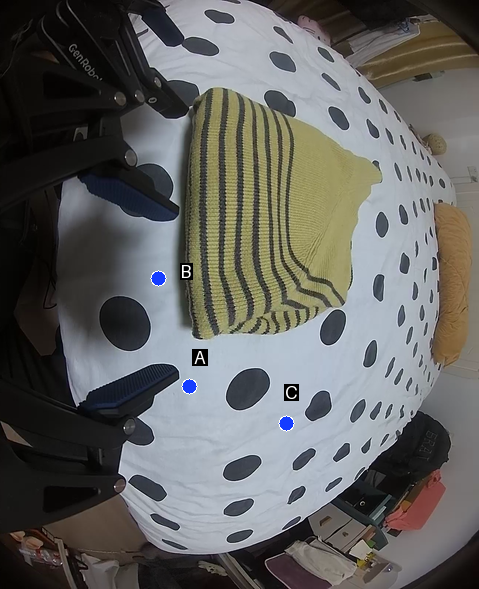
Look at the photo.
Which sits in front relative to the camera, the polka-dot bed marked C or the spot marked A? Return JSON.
{"answer": "spot marked A"}

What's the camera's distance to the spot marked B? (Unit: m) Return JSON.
{"answer_m": 0.214}

